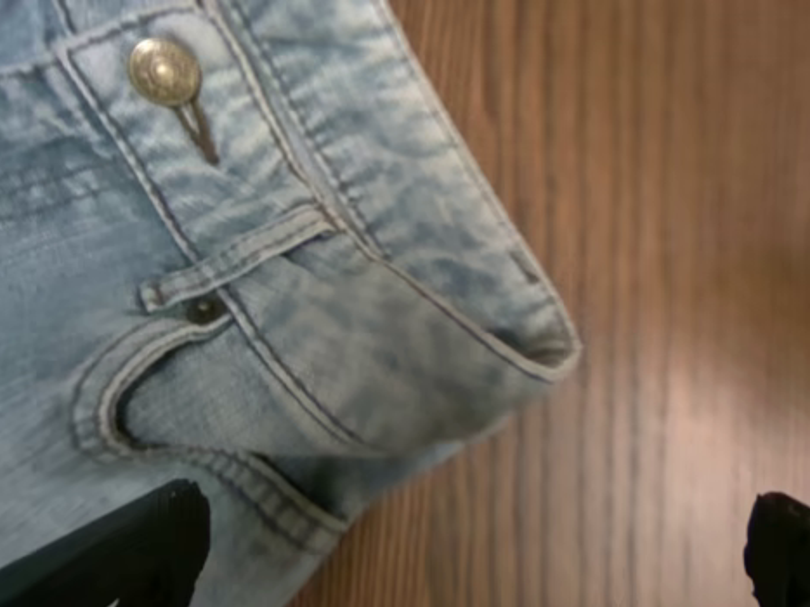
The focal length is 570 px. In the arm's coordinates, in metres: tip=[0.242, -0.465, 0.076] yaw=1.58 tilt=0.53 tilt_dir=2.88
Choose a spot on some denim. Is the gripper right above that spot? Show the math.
Denim: pixel (389, 335)
Going straight down, the gripper lands at: (440, 439)
Offset right in the image ≈ -0.016 m
Offset up in the image ≈ 0.031 m
Image right, in the arm's axes = (cos(yaw), sin(yaw)) = (cos(1.58), sin(1.58)) = (-0.009, 1.000)
Image up, in the arm's axes = (-sin(yaw), cos(yaw)) = (-1.000, -0.009)
Move = offset right * image right + offset up * image up = -0.016 * (-0.009, 1.000) + 0.031 * (-1.000, -0.009) = (-0.031, -0.016) m
Goal = tip + move = (0.242, -0.465) + (-0.031, -0.016) = (0.211, -0.481) m
Distance to move = sqrt((-0.031)^2 + (-0.016)^2) = 0.035 m
Lined up (within 0.02 m)? 0.035 >= 0.02, so no
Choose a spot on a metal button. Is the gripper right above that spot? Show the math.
Metal button: pixel (165, 77)
Going straight down, the gripper lands at: (440, 439)
Offset right in the image ≈ -0.079 m
Offset up in the image ≈ 0.102 m
Image right, in the arm's axes = (cos(yaw), sin(yaw)) = (cos(1.58), sin(1.58)) = (-0.009, 1.000)
Image up, in the arm's axes = (-sin(yaw), cos(yaw)) = (-1.000, -0.009)
Move = offset right * image right + offset up * image up = -0.079 * (-0.009, 1.000) + 0.102 * (-1.000, -0.009) = (-0.101, -0.080) m
Goal = tip + move = (0.242, -0.465) + (-0.101, -0.080) = (0.141, -0.545) m
Distance to move = sqrt((-0.101)^2 + (-0.080)^2) = 0.129 m
Lined up (within 0.02 m)? 0.129 >= 0.02, so no
